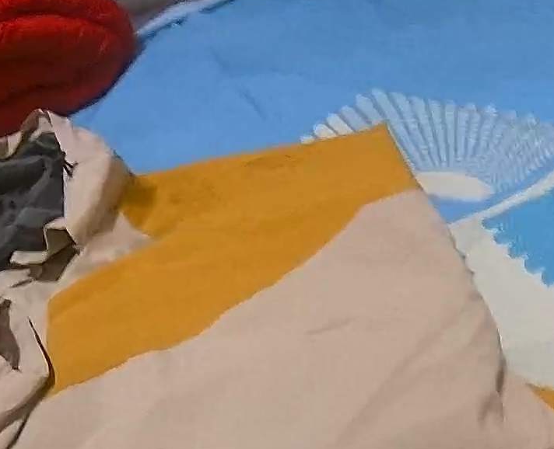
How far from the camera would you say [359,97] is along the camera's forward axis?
1.586 feet

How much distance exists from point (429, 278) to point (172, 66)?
0.49 meters

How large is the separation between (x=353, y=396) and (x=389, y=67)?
0.36 m

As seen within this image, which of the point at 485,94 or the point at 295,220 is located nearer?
the point at 295,220

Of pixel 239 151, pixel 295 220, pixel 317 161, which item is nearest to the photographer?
pixel 295 220

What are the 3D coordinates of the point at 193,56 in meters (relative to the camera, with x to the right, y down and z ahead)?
(-0.096, -0.205, 0.681)

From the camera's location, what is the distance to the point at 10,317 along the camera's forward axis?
391 mm

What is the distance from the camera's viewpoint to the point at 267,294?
1.002 feet

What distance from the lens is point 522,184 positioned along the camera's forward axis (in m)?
0.35

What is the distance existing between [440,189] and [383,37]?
0.876 ft

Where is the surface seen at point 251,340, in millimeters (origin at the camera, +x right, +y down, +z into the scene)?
(-12, 57, 286)

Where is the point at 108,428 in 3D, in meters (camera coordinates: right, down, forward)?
(-0.087, 0.104, 0.279)

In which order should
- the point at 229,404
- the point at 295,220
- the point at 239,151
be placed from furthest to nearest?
the point at 239,151 → the point at 295,220 → the point at 229,404

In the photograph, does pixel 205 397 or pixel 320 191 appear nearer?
pixel 205 397

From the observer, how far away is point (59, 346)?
334 millimetres

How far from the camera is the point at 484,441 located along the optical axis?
0.680 ft

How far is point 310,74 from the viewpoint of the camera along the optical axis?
1.802 feet

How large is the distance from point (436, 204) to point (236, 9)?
1.748 feet

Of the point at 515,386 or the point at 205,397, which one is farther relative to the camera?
the point at 205,397

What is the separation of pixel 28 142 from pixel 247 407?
476 millimetres

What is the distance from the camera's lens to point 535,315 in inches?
10.77

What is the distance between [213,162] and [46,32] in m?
0.32

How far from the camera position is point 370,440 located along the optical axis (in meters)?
0.22
